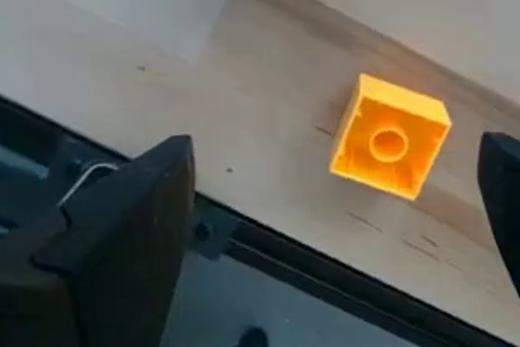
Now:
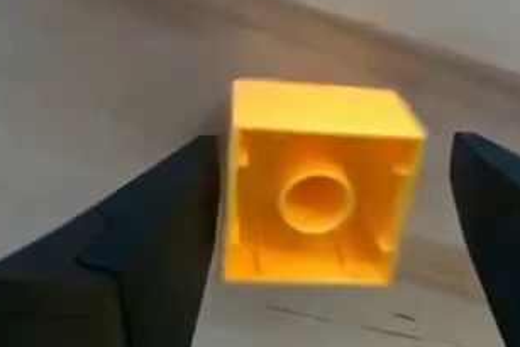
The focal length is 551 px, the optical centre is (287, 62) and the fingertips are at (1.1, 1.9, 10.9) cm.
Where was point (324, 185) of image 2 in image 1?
[394, 137]
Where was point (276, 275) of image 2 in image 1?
[356, 176]
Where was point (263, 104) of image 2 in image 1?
[374, 87]
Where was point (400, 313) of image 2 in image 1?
[425, 237]
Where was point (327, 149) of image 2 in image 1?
[401, 119]
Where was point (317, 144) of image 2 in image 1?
[396, 115]
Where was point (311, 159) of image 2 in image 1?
[391, 121]
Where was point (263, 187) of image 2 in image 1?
[364, 129]
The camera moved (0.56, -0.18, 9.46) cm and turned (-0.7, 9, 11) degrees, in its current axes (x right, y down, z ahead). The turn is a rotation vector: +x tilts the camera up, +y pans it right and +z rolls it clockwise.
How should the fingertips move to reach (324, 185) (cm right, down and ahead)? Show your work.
In image 1: (394, 137)
Lens distortion: small
Without the rotation = (394, 137) rotated by (0.7, -9, -11) degrees = (318, 116)
Disparity in y = 116 - 185 = -69 px
Pixels from centre = 116 - 62 = 54 px
Depth = (focal length * move down - pixels from centre * move ahead) / disparity = (551 * (-0.18) - 54 * 9.46) / (-69) = (-99.18 - 510.84) / (-69) = -610.02 / (-69) = 8.8 cm
Right of the camera = (x - centre x) * depth / focal length = (324 - 287) * 8.8 / 551 = 0.6 cm
Down from the camera = (y - centre y) * depth / focal length = (185 - 62) * 8.8 / 551 = 2.0 cm
Offset = (right, down, depth) - fingertips = (0.6, 2.0, 8.8) - (1.1, 1.9, 10.9) = (-0.5, 0.1, -2.1) cm
Between the fingers? yes
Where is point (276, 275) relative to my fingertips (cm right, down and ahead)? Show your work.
In image 1: (356, 176)
Lens distortion: small
Without the rotation = (356, 176) rotated by (0.7, -9, -11) degrees = (289, 161)
Disparity in y = 161 - 275 = -114 px
Pixels from centre = 161 - 62 = 99 px
Depth = (focal length * move down - pixels from centre * move ahead) / disparity = (551 * (-0.18) - 99 * 9.46) / (-114) = (-99.18 - 936.54) / (-114) = -1035.72 / (-114) = 9.1 cm
Right of the camera = (x - centre x) * depth / focal length = (276 - 287) * 9.1 / 551 = -0.2 cm
Down from the camera = (y - centre y) * depth / focal length = (275 - 62) * 9.1 / 551 = 3.5 cm
Offset = (right, down, depth) - fingertips = (-0.2, 3.5, 9.1) - (1.1, 1.9, 10.9) = (-1.3, 1.6, -1.8) cm
Between the fingers? yes
